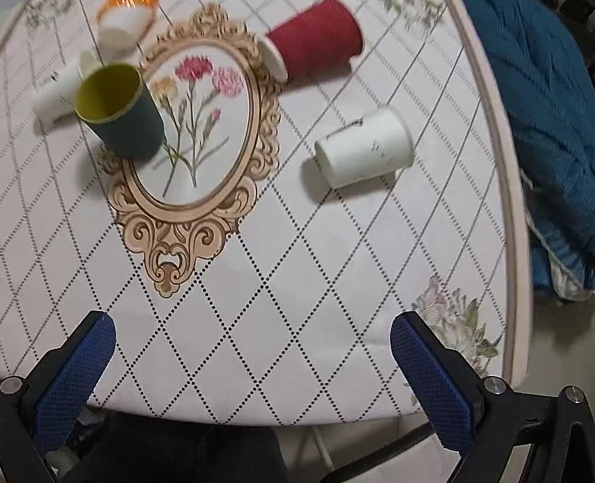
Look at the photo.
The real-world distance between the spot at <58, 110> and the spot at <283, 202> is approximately 310 mm.
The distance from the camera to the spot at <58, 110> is 314 mm.
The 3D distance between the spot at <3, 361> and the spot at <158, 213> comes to 298 mm.
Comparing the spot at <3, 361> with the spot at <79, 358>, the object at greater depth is the spot at <3, 361>.
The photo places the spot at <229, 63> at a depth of 381 mm.
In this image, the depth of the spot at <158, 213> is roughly 339 mm.
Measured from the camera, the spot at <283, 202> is 357 mm away.
